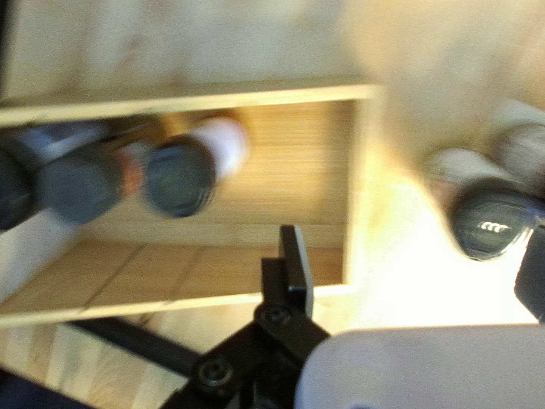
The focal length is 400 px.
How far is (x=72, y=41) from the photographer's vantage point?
318 mm

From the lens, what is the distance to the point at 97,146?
0.244 meters

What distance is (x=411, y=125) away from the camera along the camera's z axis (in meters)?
0.306

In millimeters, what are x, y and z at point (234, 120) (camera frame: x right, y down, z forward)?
(-30, -65, 308)

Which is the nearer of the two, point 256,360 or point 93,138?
point 256,360

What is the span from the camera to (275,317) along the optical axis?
104 mm

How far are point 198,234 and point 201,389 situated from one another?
273 mm

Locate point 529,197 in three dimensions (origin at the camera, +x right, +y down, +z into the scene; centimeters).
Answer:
(13.0, -0.4, 21.0)

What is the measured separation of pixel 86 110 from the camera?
8.99 inches

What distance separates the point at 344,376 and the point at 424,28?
0.273 m

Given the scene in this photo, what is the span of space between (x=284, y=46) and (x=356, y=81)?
6.5 centimetres

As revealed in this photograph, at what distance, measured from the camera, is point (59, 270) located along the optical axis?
0.327 m

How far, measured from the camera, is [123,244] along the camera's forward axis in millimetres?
368

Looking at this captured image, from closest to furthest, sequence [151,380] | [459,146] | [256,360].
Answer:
[256,360] → [459,146] → [151,380]

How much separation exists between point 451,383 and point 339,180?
0.844 ft

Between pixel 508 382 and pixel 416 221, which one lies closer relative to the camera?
pixel 508 382

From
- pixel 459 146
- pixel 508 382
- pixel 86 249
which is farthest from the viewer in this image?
pixel 86 249

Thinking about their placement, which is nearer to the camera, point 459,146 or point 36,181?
point 36,181

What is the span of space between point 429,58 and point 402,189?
98mm

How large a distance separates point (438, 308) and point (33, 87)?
16.06 inches

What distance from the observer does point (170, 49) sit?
0.310 meters

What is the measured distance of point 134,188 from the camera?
0.254 m

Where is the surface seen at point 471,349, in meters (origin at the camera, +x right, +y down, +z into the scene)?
(0.037, 0.027, 0.077)
